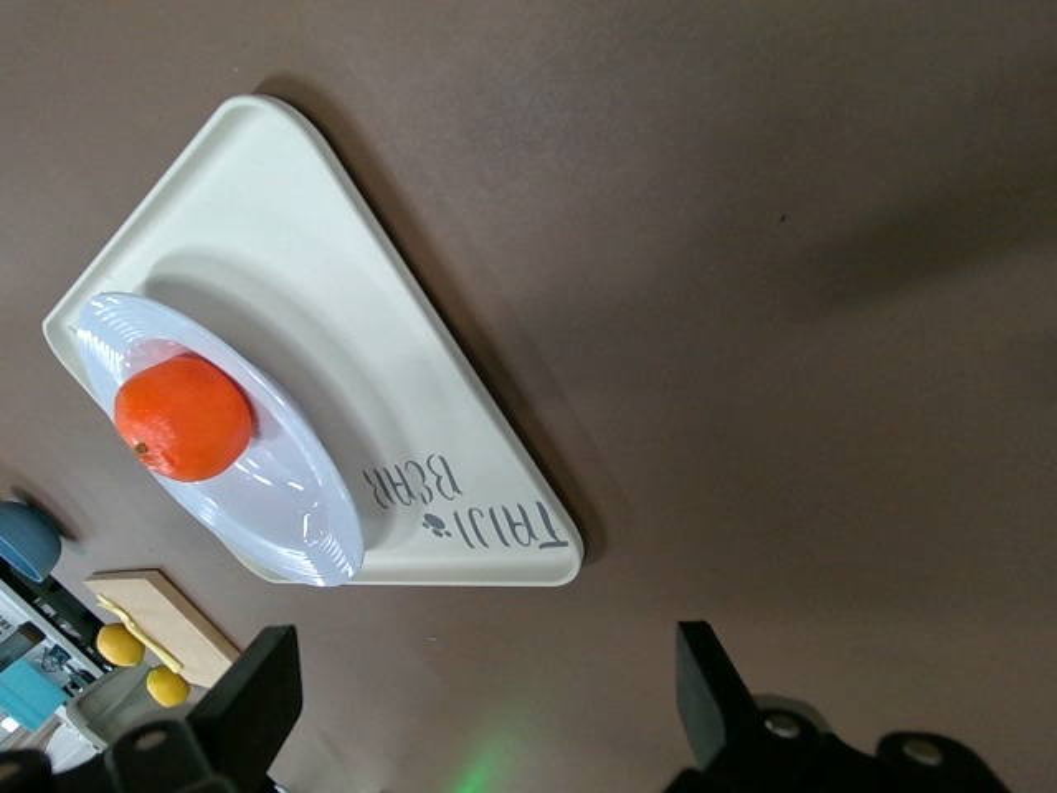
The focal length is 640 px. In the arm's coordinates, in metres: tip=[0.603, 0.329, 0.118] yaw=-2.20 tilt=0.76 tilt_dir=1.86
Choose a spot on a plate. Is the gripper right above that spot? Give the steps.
Plate: pixel (281, 504)
Where the gripper would land: (656, 380)
Gap right in the picture ≈ -0.245 m
Gap up in the picture ≈ -0.188 m
Picture right, in the arm's axes = (cos(yaw), sin(yaw)) = (cos(-2.20), sin(-2.20)) = (-0.589, -0.808)
Picture up, in the arm's axes = (-sin(yaw), cos(yaw)) = (0.808, -0.589)
Move = gap right · picture right + gap up · picture up = -0.245 · (-0.589, -0.808) + (-0.188) · (0.808, -0.589) = (-0.008, 0.309) m
Goal = tip + move = (0.603, 0.329) + (-0.008, 0.309) = (0.595, 0.638) m
Distance to move = √((-0.008)² + 0.309²) = 0.309 m
Lined up (within 0.02 m)? 0.309 ≥ 0.02, so no
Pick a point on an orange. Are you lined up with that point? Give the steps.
Orange: pixel (182, 413)
Where the gripper would land: (656, 380)
Gap right in the picture ≈ -0.251 m
Gap up in the picture ≈ -0.082 m
Picture right, in the arm's axes = (cos(yaw), sin(yaw)) = (cos(-2.20), sin(-2.20)) = (-0.589, -0.808)
Picture up, in the arm's axes = (-sin(yaw), cos(yaw)) = (0.808, -0.589)
Move = gap right · picture right + gap up · picture up = -0.251 · (-0.589, -0.808) + (-0.082) · (0.808, -0.589) = (0.082, 0.251) m
Goal = tip + move = (0.603, 0.329) + (0.082, 0.251) = (0.685, 0.580) m
Distance to move = √(0.082² + 0.251²) = 0.264 m
Lined up (within 0.02 m)? 0.264 ≥ 0.02, so no
